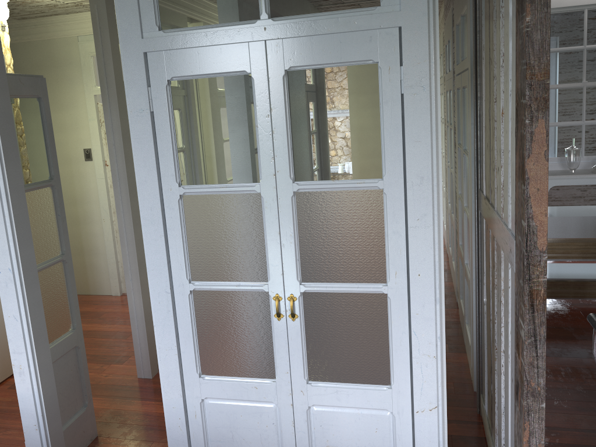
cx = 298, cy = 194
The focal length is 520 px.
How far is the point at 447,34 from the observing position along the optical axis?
5163mm

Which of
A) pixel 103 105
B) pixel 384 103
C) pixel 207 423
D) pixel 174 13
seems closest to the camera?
pixel 384 103

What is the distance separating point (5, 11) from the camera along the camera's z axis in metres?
3.93

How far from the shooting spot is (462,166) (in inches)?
149

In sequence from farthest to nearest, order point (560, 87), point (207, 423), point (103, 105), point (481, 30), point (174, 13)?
point (560, 87) → point (103, 105) → point (481, 30) → point (207, 423) → point (174, 13)

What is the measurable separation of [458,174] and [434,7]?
8.29 feet

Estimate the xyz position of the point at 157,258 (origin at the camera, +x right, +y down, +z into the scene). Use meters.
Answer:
(-0.62, 0.28, 2.28)

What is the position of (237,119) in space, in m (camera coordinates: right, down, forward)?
(-0.25, -0.31, 2.11)

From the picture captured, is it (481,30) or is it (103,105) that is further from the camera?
(103,105)

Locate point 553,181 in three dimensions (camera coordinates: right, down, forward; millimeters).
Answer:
(2222, -117, 4487)

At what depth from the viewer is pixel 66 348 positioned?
115 inches

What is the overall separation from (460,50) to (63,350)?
10.9ft

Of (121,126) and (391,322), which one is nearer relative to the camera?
(391,322)

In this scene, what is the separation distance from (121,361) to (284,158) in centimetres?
288

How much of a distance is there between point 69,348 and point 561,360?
10.8ft

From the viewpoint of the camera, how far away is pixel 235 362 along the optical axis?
2.31 m

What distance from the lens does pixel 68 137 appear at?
18.0 feet

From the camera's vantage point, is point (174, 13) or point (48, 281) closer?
point (174, 13)

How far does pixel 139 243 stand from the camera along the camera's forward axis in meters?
3.72

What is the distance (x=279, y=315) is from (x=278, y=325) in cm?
5

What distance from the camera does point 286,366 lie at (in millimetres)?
2243

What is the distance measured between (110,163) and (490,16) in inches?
102

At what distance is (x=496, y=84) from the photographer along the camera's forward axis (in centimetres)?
221
